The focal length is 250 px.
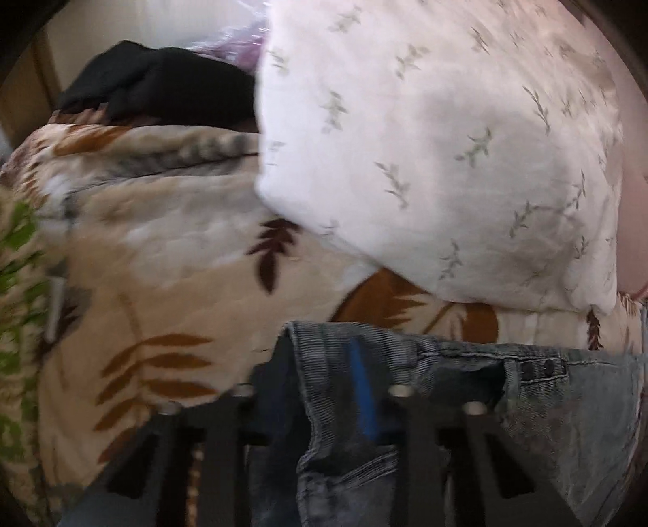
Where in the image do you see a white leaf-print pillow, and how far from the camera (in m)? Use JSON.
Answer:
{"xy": [445, 142], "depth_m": 0.100}

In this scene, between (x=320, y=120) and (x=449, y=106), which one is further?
(x=320, y=120)

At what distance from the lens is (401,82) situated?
0.094 m

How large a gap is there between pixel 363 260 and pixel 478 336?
0.105 m

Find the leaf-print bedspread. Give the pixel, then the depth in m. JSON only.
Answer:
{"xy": [161, 264], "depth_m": 0.151}

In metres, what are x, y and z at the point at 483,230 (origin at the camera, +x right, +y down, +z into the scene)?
(0.091, -0.027, 0.114)

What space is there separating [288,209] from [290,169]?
0.028 metres

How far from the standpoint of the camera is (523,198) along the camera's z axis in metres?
0.097

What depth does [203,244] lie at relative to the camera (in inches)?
6.34

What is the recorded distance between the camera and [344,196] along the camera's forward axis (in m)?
0.131

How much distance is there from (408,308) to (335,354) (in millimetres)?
70

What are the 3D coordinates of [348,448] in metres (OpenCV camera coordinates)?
(0.015, 0.090, 0.110)

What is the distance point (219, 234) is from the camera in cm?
16.6

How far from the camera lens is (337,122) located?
4.49 inches

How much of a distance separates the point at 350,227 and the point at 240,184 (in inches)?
3.70

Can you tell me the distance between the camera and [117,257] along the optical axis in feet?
0.482

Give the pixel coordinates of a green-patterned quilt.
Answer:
(15, 283)

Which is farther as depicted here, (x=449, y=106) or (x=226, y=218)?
(x=226, y=218)

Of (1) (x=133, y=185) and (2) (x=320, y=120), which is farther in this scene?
(1) (x=133, y=185)

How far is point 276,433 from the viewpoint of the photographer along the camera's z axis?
6.5 cm
